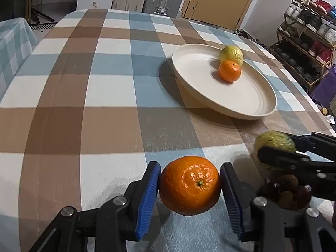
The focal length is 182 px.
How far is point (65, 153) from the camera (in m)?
0.142
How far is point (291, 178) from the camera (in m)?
0.184
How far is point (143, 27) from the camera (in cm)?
39.1
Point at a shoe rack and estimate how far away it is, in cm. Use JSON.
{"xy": [312, 38], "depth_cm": 131.0}
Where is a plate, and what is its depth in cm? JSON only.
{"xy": [203, 73], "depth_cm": 31.1}
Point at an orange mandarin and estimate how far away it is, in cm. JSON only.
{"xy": [190, 184], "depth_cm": 10.3}
